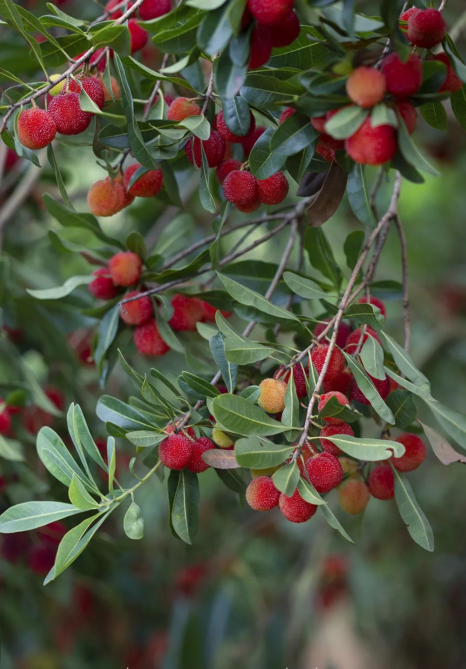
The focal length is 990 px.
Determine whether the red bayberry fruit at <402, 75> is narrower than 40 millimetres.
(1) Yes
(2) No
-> (1)
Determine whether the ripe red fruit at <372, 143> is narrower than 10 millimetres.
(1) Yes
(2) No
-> (2)
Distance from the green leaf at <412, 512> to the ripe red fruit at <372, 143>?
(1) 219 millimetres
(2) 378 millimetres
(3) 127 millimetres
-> (1)
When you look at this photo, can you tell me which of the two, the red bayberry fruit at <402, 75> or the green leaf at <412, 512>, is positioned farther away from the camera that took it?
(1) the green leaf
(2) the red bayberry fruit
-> (1)
